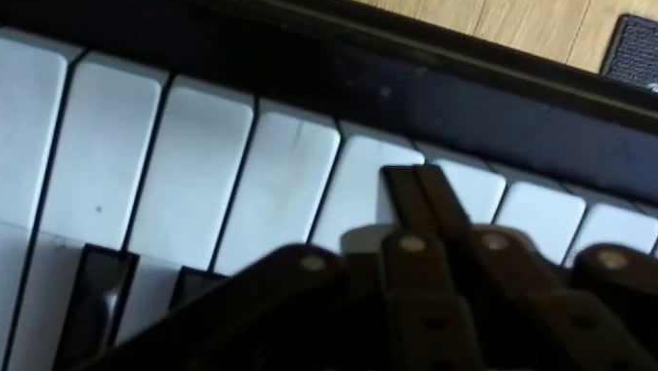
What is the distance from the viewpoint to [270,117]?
0.180 m

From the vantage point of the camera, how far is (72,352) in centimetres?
19.1

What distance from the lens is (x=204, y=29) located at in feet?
0.611

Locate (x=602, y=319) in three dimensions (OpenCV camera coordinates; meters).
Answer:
(0.037, 0.018, 0.103)

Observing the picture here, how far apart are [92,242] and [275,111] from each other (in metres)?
0.060

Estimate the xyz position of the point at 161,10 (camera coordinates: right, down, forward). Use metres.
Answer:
(-0.045, -0.047, 0.183)

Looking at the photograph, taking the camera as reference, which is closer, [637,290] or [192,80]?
[637,290]

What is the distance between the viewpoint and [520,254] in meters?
0.129

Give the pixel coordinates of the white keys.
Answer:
(190,172)

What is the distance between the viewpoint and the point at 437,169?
0.165 meters

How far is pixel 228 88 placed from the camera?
0.623 ft

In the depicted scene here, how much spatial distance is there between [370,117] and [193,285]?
6.7 centimetres

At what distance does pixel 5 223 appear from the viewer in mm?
182

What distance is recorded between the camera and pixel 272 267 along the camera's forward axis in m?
0.120

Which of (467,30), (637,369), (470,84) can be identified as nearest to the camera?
(637,369)

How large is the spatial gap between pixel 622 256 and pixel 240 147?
95 mm

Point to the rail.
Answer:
(273, 46)

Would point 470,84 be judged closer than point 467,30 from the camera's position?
Yes

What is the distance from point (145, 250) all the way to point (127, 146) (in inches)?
1.16
